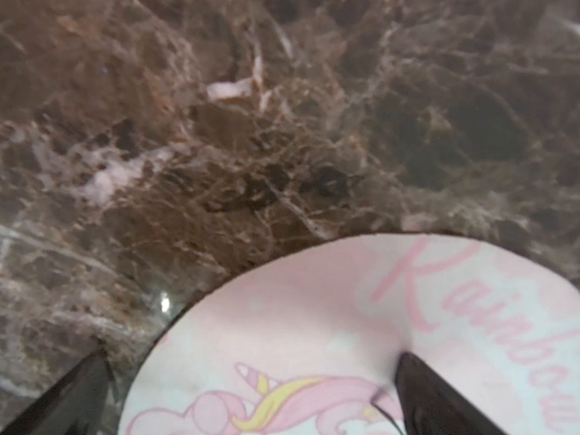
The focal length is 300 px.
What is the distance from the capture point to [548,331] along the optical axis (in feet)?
0.334

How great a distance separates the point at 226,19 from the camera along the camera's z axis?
0.064 metres

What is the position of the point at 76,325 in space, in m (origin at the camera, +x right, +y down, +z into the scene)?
(-0.064, 0.030, 0.084)

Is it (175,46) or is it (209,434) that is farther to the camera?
(209,434)

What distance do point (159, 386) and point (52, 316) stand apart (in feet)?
0.124

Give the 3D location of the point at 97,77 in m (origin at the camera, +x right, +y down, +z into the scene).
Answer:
(-0.045, -0.031, 0.064)

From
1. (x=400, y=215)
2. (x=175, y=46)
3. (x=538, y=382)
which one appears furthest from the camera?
(x=538, y=382)

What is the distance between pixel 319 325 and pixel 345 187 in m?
0.039

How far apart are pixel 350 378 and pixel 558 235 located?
0.069 metres

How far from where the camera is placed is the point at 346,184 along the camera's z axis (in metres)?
0.080

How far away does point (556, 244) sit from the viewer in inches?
3.68

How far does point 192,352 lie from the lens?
9.0 cm

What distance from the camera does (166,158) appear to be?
72 millimetres

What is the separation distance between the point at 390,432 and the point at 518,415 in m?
0.042

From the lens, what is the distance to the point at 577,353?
0.106 metres

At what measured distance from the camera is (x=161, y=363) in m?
0.090

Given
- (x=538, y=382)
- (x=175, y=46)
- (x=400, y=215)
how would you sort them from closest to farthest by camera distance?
(x=175, y=46), (x=400, y=215), (x=538, y=382)

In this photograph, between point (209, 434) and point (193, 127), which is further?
point (209, 434)

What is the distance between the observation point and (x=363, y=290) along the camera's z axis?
90mm

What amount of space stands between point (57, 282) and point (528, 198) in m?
0.130

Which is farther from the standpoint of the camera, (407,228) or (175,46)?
(407,228)

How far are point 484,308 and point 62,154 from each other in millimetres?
122

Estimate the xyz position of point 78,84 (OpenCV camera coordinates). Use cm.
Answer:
(-5.0, -2.9, 6.4)
